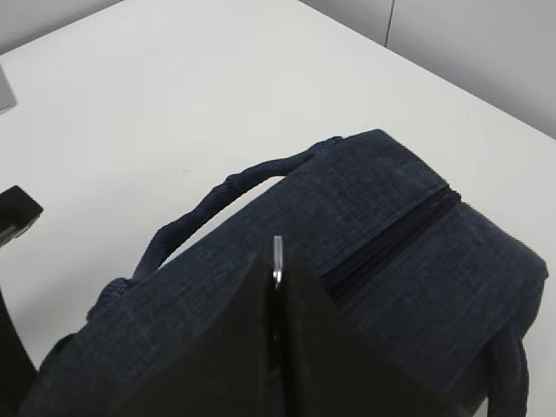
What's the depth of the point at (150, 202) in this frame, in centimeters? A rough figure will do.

43

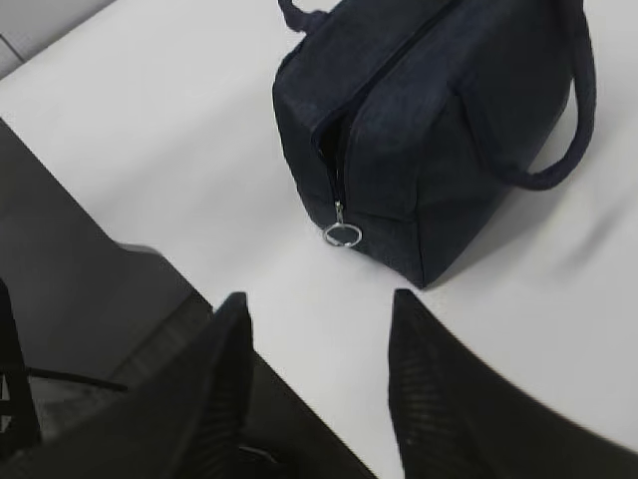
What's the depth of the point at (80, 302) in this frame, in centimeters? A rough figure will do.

102

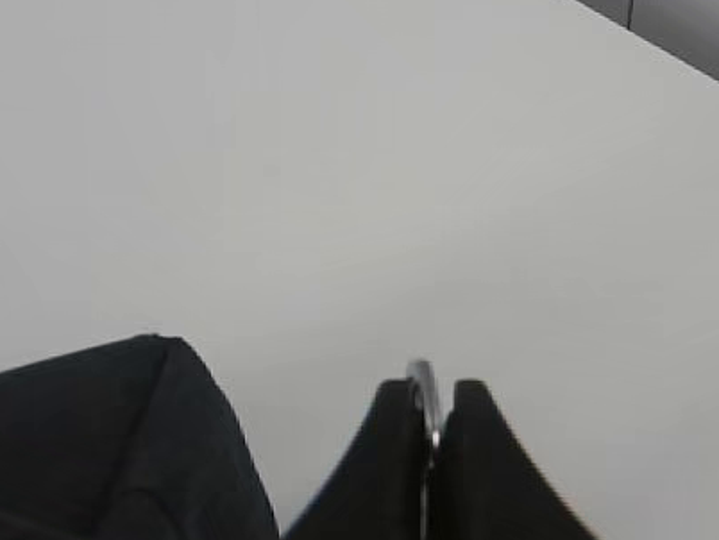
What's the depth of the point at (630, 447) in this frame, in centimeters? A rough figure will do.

33

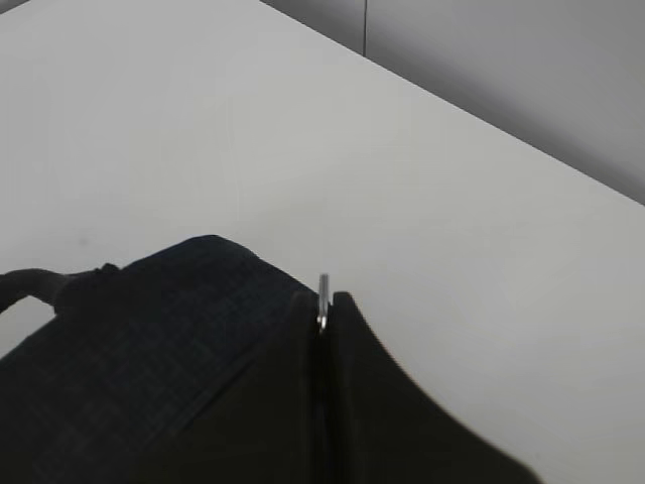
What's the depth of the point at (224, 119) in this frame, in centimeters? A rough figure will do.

46

